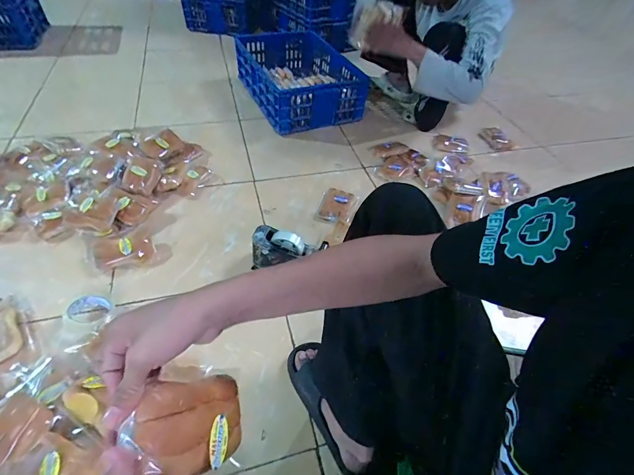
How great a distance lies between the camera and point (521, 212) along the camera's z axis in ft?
0.947

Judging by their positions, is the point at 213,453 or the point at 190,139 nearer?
the point at 213,453

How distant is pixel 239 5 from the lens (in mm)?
1945

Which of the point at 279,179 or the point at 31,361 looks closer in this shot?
the point at 31,361

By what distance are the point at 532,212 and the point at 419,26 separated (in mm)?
1239

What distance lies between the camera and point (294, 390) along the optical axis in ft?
2.318

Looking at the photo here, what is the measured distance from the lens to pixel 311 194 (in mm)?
1130

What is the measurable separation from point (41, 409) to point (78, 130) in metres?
1.122

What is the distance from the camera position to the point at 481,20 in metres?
1.102

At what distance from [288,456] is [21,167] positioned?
120.0 centimetres

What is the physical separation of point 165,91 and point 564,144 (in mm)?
1710

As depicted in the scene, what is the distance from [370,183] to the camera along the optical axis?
121.2 centimetres

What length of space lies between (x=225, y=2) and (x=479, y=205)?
72.93 inches

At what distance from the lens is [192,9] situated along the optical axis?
2023mm

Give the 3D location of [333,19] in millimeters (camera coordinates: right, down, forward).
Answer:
(85, -1155, 1783)

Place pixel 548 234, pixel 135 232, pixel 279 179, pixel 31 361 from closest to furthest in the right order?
pixel 548 234 < pixel 31 361 < pixel 135 232 < pixel 279 179

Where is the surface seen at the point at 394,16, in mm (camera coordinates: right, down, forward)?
(270, -770, 1170)

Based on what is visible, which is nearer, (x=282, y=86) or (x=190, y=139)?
(x=190, y=139)

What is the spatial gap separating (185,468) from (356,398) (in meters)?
0.297

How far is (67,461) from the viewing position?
0.529 meters

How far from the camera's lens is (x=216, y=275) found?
2.810 ft

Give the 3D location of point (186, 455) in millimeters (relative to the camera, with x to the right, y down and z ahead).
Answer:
(-121, 203, 313)

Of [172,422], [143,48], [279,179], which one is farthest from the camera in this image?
[143,48]
